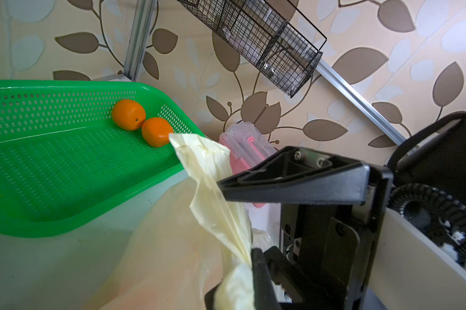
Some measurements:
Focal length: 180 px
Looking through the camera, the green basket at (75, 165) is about 14 in away.
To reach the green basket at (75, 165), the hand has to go left.
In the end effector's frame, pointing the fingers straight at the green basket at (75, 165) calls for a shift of 14 in to the left and 3 in down.
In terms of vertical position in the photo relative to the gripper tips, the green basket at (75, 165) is further up.
